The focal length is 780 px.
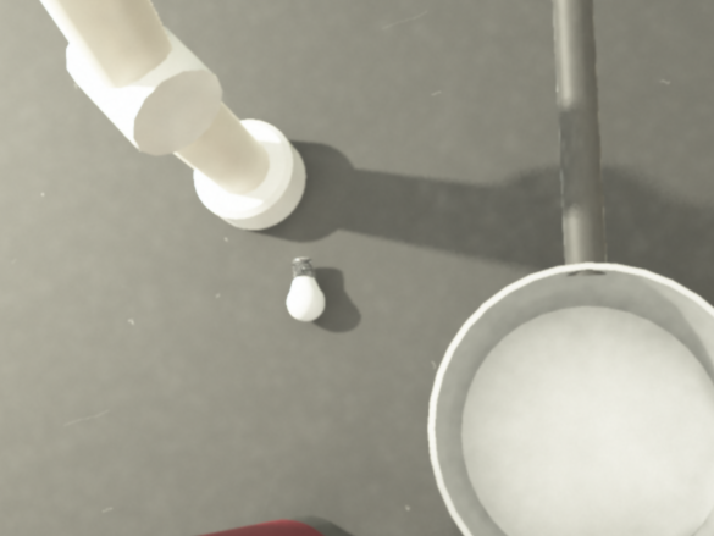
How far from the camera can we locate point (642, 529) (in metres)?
0.448

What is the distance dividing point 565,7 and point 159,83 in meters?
0.217

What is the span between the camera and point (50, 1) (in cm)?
33.9

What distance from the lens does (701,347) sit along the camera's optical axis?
0.438 metres

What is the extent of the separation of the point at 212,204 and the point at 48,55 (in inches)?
8.98

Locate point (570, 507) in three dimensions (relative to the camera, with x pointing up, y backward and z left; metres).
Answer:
(-0.144, -0.462, -0.128)

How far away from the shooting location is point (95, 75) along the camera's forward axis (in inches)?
15.43

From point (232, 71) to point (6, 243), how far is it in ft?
0.711

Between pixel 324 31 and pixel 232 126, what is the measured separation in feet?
0.507

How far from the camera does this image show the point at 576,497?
462mm

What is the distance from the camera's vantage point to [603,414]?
0.469 meters

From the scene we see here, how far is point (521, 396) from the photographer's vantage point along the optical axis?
485mm

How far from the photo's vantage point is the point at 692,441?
0.452m

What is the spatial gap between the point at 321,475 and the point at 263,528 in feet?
0.316

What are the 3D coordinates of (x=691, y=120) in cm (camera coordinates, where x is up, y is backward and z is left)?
(9.8, -50.2, -22.1)

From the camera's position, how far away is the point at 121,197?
1.966 feet

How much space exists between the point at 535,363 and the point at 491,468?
0.071 m

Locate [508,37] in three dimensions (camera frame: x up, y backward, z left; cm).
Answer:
(16.5, -55.0, -10.8)
